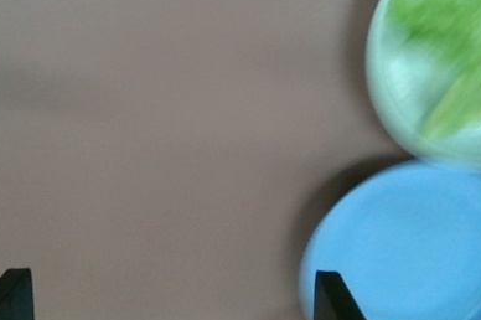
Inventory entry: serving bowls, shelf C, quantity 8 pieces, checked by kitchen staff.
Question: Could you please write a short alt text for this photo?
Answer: A blue round dish and a pale bowl holding something green and leafy sit on a plain brownish-grey surface.

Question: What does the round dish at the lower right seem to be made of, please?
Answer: It seems to be made of plastic.

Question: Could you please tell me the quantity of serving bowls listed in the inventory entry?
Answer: 8 pieces

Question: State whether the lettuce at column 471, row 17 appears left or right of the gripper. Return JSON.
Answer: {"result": "right"}

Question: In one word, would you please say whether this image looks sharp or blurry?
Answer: Blurry

